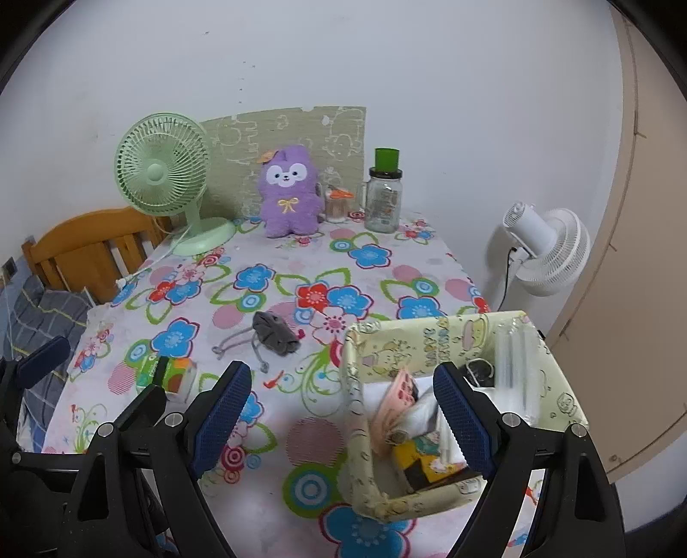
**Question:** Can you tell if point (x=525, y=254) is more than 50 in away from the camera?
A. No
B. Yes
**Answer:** A. No

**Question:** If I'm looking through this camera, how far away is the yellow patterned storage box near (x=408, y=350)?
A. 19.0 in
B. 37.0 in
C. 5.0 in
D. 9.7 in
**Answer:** D. 9.7 in

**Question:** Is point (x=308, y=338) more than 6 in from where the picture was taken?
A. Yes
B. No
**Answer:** A. Yes

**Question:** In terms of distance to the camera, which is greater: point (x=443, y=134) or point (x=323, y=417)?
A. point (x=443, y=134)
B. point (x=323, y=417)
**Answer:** A. point (x=443, y=134)

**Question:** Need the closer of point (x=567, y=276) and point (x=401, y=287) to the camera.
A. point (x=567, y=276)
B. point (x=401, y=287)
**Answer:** B. point (x=401, y=287)

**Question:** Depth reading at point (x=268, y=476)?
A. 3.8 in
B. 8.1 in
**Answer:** B. 8.1 in

